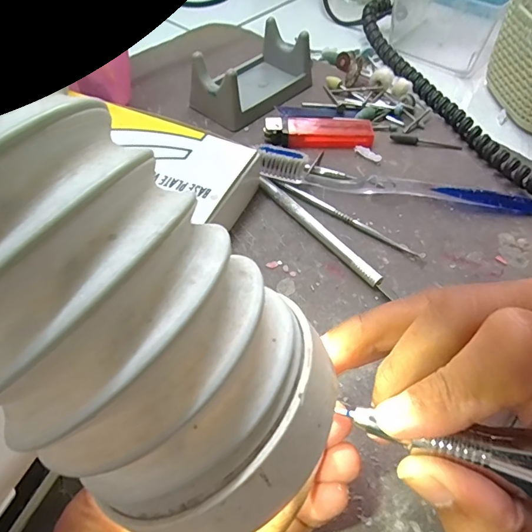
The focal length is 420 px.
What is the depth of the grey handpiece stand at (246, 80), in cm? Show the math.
Edge pixels: (189, 103), (309, 46)
True size ≈ 10.6 cm
Size in the image = √((309 - 189)² + (103 - 46)²) = 133 px
Depth = focal length × true size / size in the image = 420 × 10.6 / 133 = 33.5 cm
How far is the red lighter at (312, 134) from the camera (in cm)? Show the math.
Edge pixels: (264, 132), (374, 132)
True size ≈ 8.1 cm
Size in the image = 374 - 264 = 110 px
Depth = focal length × true size / size in the image = 420 × 8.1 / 110 = 30.9 cm
